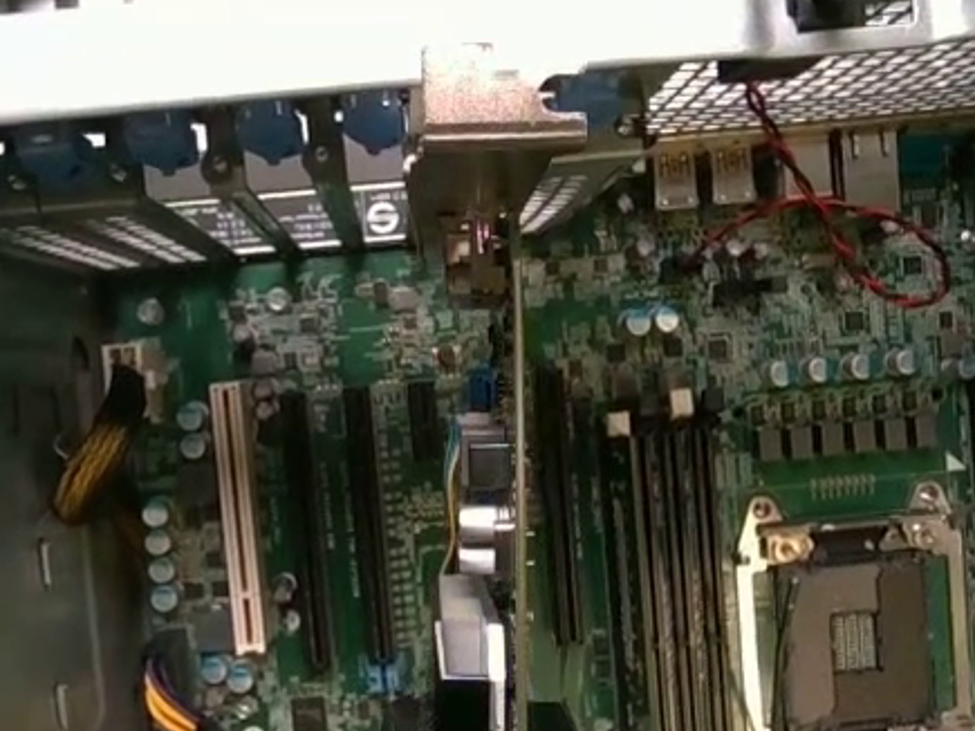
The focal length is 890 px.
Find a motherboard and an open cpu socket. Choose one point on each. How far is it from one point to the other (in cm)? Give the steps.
Motherboard: pixel (698, 339), depth ≈ 28.8 cm
Open cpu socket: pixel (846, 628), depth ≈ 29.0 cm
Offset in the image plane ≈ 10.8 cm
Depth offset = 29.0 - 28.8 = 0.2 cm
Total distance = √(offset in the image plane² + depth offset²) = √(10.8² + 0.2²) = 10.8 cm
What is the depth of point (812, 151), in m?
0.259
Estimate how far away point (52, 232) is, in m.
0.200
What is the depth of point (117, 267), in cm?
27.0
